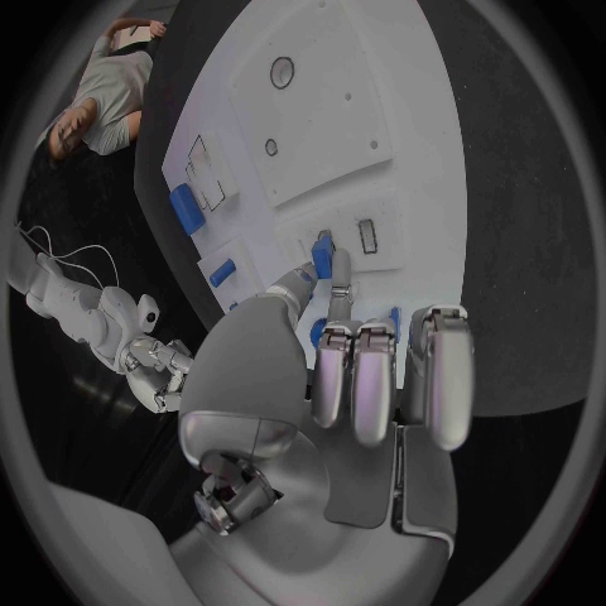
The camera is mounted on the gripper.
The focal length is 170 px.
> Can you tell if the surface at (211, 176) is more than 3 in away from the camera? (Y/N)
Y
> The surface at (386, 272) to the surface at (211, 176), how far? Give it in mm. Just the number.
208
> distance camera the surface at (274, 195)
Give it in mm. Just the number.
145
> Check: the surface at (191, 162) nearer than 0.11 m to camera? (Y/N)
N
